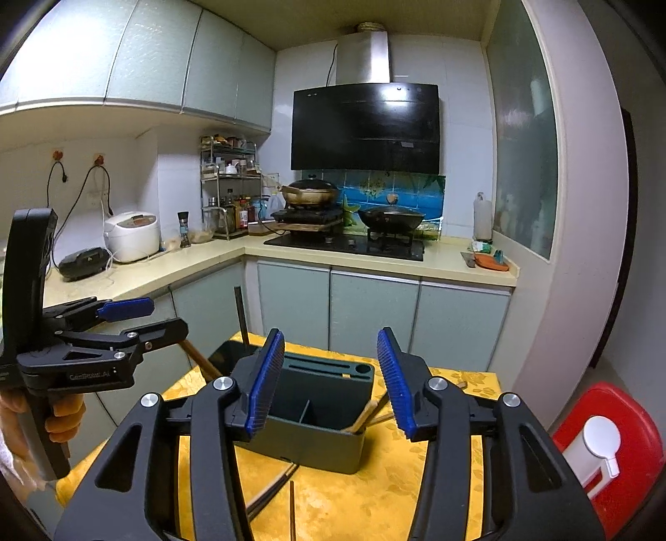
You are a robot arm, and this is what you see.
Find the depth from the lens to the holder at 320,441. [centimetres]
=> Approximately 26.4 cm.
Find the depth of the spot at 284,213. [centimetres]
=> Approximately 122.8 cm.
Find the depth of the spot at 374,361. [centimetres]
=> Approximately 55.0 cm.
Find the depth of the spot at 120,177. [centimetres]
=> Approximately 97.2 cm.
